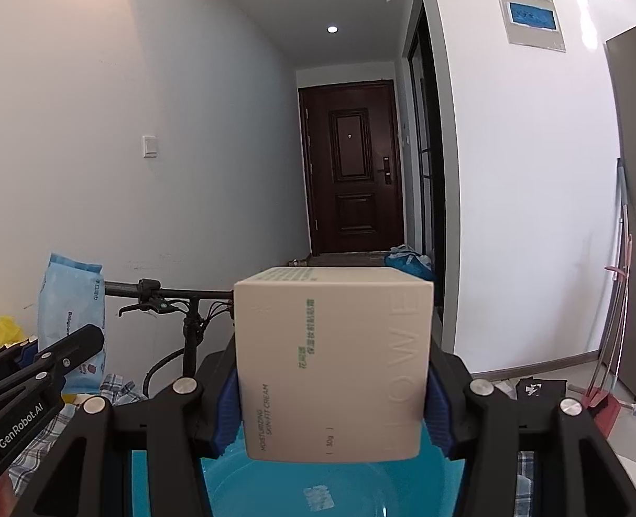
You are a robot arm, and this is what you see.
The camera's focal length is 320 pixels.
Prompt: How far back from the lens is the surface at (525, 370)?
Response: Roughly 141 centimetres from the viewpoint.

Prompt: How far back from the lens is the surface at (276, 244)?
Response: Roughly 295 centimetres from the viewpoint.

Prompt: How far back from the lens is the surface at (600, 321)?
Response: Roughly 125 centimetres from the viewpoint.

Prompt: How far back from the lens is the surface at (479, 226)?
Response: Roughly 127 centimetres from the viewpoint.

Prompt: How far back from the lens is the surface at (184, 501)?
Response: Roughly 4 centimetres from the viewpoint.

Prompt: How far back from the lens is the surface at (590, 126)?
Response: Roughly 101 centimetres from the viewpoint.

Prompt: How much distance lies between the surface at (590, 126) and the surface at (479, 226), point to point?
Response: Around 80 centimetres.

